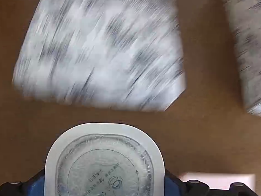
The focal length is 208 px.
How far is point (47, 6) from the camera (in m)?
0.197
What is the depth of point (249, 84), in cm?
21.4
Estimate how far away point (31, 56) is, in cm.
17.9
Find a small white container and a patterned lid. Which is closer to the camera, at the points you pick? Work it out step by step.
Small white container: pixel (104, 176), depth: about 12.5 cm
Patterned lid: pixel (99, 30), depth: about 19.2 cm
Comparison: 12.5 < 19.2
Answer: small white container
